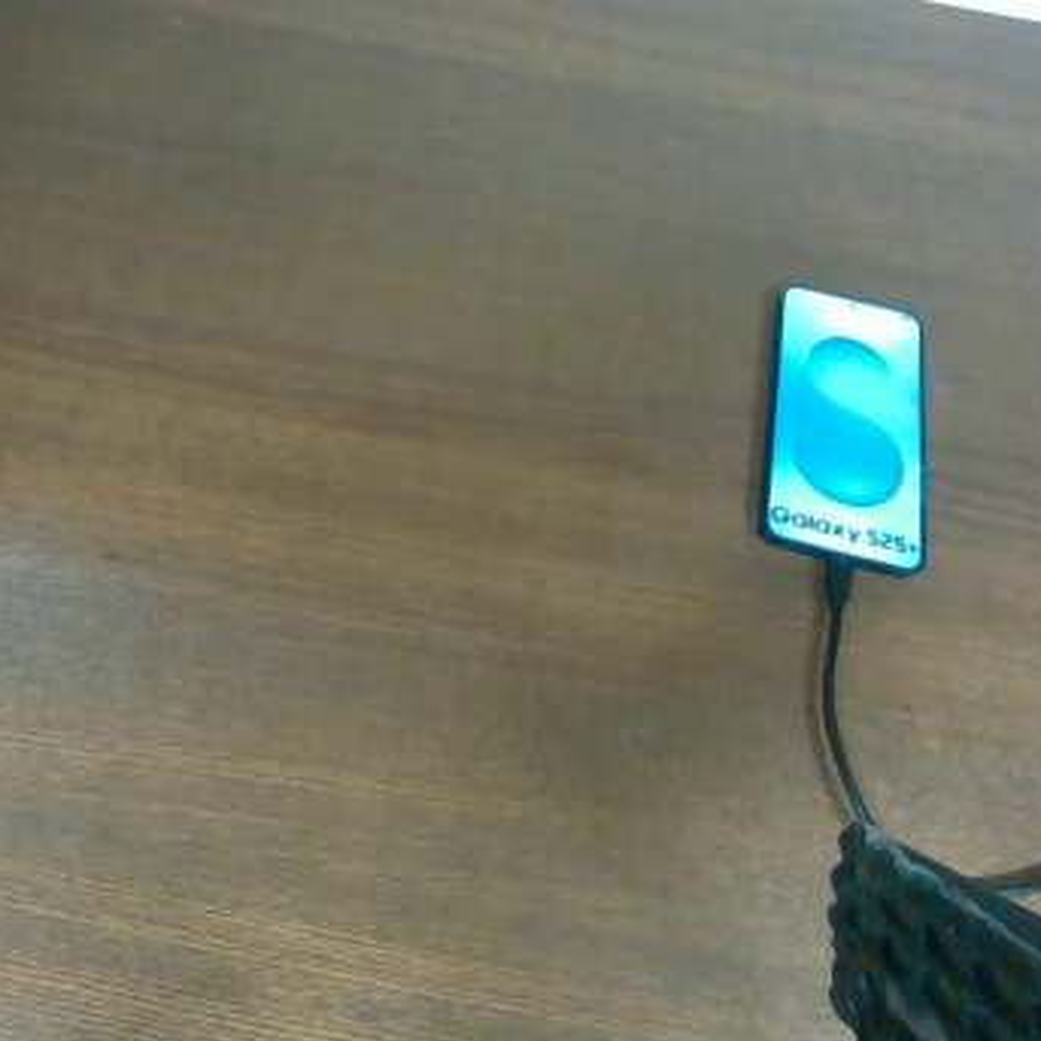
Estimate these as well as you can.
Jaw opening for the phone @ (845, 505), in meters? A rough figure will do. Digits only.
0.08

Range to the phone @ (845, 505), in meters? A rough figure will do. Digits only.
0.46

